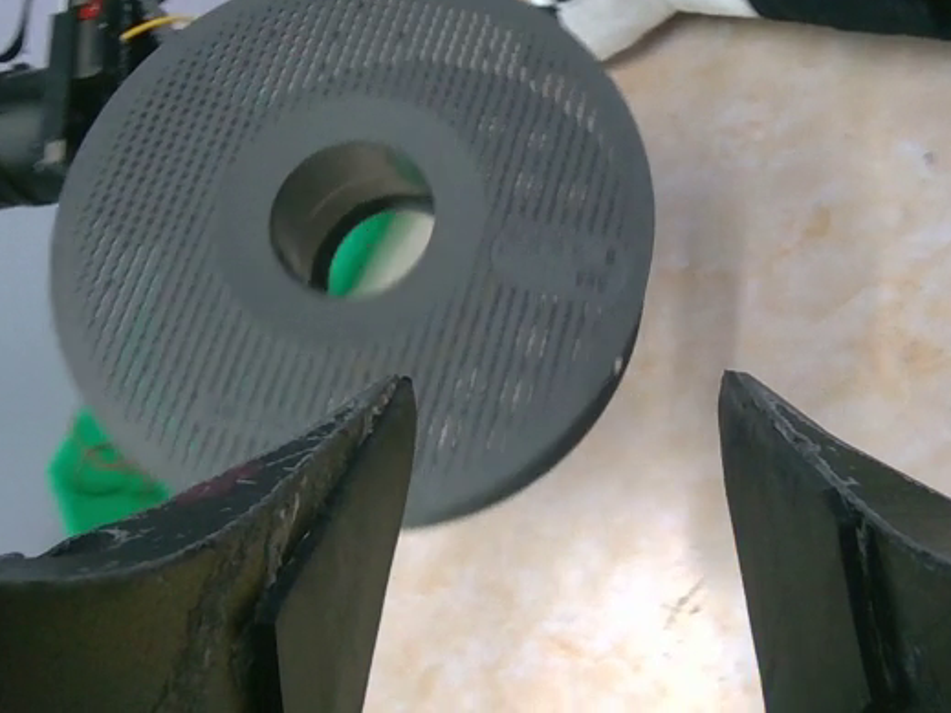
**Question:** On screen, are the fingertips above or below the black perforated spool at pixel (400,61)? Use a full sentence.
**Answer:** The fingertips appear below the black perforated spool at pixel (400,61) in the picture.

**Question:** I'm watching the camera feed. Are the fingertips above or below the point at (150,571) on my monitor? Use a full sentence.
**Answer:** The fingertips appear above the point at (150,571) in the frame.

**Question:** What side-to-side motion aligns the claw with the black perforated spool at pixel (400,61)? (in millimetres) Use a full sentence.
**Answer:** The lateral shift required before the jaws line up with the black perforated spool at pixel (400,61) is 60 millimetres left.

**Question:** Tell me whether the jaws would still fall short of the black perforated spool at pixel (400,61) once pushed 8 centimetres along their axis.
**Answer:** Yes.

